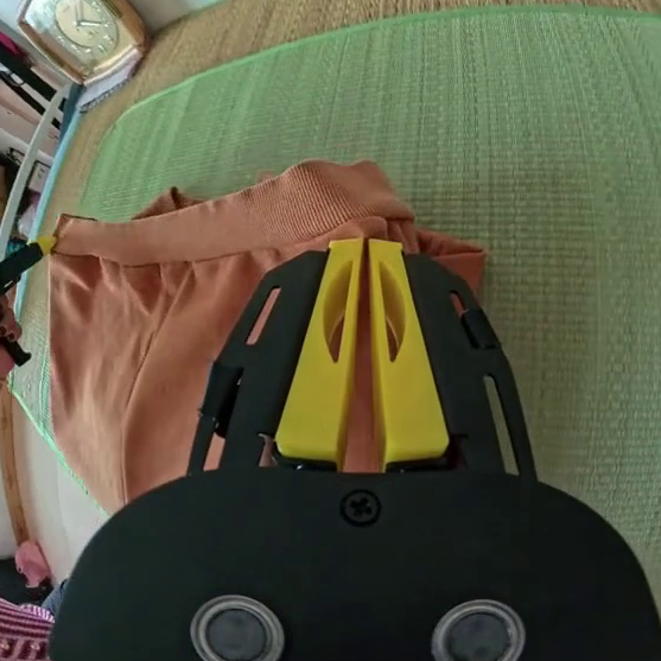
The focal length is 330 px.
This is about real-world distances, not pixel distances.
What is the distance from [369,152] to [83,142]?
869 millimetres

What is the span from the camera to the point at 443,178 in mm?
278

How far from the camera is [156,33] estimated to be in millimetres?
588

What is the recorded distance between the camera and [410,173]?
29.4 cm

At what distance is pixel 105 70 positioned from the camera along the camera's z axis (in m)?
0.636

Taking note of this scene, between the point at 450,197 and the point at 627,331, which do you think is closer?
the point at 627,331

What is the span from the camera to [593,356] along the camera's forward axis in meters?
0.217

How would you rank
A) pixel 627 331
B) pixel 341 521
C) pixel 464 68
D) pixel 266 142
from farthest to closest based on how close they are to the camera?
pixel 266 142, pixel 464 68, pixel 627 331, pixel 341 521

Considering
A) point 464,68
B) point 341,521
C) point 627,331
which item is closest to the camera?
point 341,521

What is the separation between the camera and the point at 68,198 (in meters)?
0.661

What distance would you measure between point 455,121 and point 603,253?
19.4 cm

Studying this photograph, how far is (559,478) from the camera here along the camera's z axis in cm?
22.4

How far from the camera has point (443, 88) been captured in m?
0.278

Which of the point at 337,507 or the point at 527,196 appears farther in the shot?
the point at 527,196

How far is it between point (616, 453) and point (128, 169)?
2.658 feet

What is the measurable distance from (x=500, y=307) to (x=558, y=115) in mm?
202

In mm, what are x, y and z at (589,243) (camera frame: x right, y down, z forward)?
(217, -62, 218)

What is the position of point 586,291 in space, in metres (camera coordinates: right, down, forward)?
(0.208, -0.021, 0.220)

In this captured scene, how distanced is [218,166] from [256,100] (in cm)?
11.3

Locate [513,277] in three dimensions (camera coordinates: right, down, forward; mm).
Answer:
(152, -39, 249)

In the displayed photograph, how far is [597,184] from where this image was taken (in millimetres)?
212

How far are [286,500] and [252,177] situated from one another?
0.405 m

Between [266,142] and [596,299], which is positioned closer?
[596,299]
